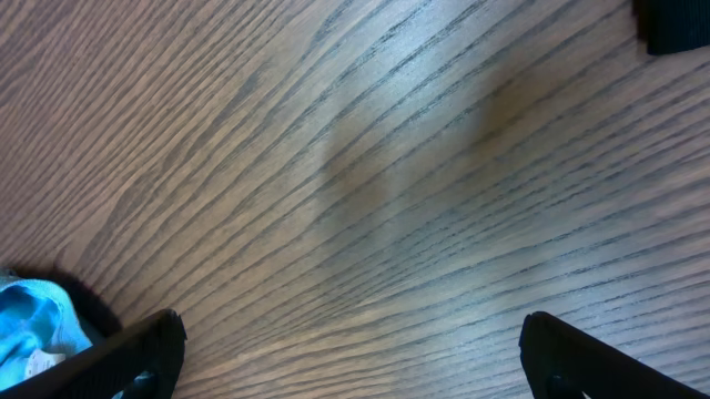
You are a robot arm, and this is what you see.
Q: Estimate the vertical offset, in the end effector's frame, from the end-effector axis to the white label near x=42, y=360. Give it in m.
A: Down by 0.124 m.
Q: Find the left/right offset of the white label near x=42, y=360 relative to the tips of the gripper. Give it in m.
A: Left by 0.204 m.
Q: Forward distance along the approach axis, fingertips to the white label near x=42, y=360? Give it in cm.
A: Approximately 9.6 cm.
